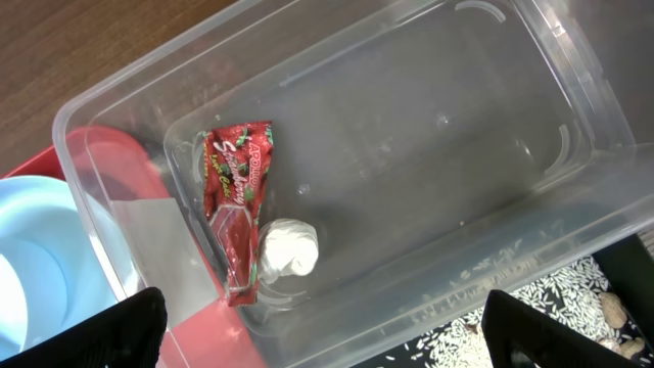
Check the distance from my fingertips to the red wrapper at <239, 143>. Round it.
0.19 m.
